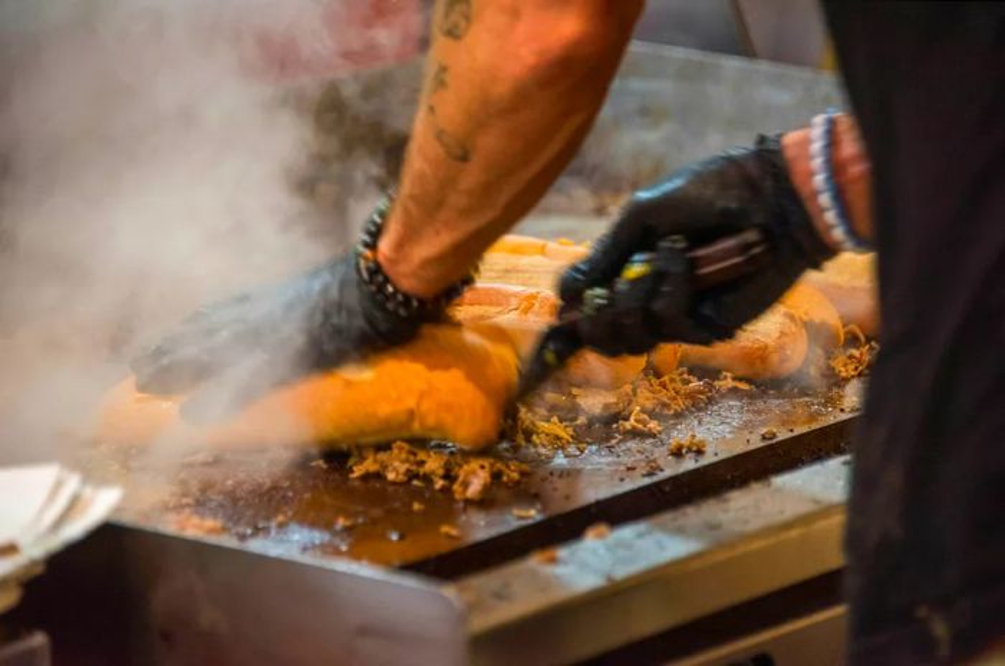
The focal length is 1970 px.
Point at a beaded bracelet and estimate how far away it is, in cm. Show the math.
Location: (830, 185)
Edge pixels: (814, 118), (846, 249)
Size in pixels = sqrt((846 - 814)^2 + (249 - 118)^2) = 135 px
Real size: about 7.1 cm
Depth = focal length * real size / size in pixels = 1970 * 7.1 / 135 = 103.6 cm
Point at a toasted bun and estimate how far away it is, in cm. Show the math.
Location: (351, 399)
Edge pixels: (98, 434), (514, 379)
Size in pixels = sqrt((514 - 98)^2 + (434 - 379)^2) = 420 px
Real size: about 25.3 cm
Depth = focal length * real size / size in pixels = 1970 * 25.3 / 420 = 118.7 cm
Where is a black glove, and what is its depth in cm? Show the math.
Location: (274, 339)
Edge pixels: (137, 382), (438, 313)
Size in pixels = sqrt((438 - 137)^2 + (382 - 313)^2) = 309 px
Real size: about 18.8 cm
Depth = focal length * real size / size in pixels = 1970 * 18.8 / 309 = 119.9 cm
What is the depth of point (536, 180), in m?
1.11
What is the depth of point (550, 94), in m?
1.07
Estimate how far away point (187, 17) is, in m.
1.55
